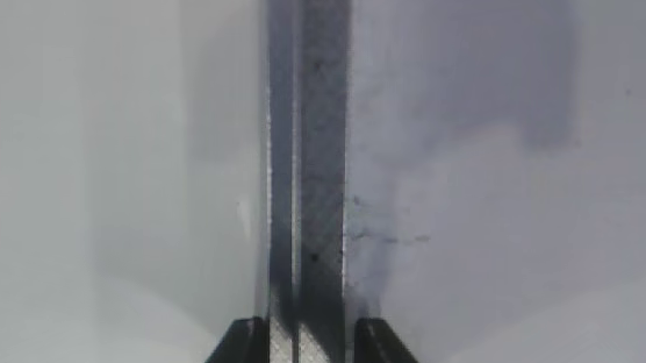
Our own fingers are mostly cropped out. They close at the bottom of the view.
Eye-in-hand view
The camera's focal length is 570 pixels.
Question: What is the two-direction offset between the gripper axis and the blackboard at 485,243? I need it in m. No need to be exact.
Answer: 0.04 to the right / 0.02 up

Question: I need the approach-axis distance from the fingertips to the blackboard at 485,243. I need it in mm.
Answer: 12

